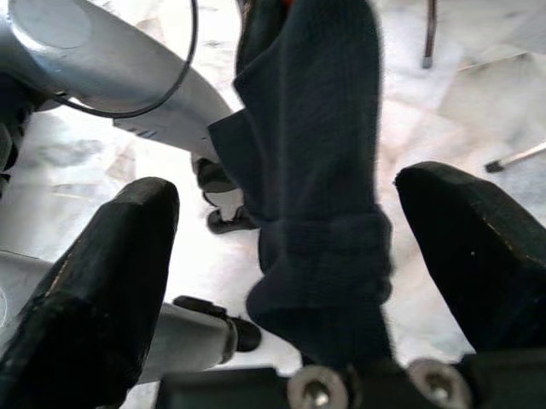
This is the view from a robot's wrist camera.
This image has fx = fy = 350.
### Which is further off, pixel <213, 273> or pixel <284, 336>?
pixel <213, 273>

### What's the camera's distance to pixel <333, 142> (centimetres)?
7.9

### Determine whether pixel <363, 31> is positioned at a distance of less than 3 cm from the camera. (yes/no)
No.

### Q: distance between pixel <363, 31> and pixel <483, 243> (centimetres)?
5.1

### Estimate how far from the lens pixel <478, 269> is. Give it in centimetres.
6.9

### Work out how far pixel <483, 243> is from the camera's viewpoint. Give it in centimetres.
6.8

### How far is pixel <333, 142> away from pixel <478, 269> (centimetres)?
4.0

